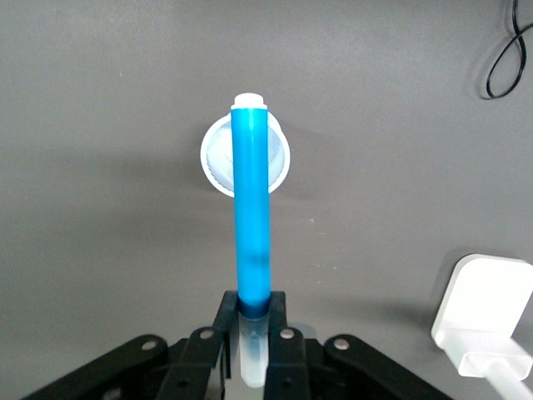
Roughly how long would you say the blue marker is in meters? -> Taking its longest dimension, the blue marker measures about 0.099 m.
What width must the gripper clear to close on the blue marker in meters? -> Measured across, the blue marker comes to 0.014 m.
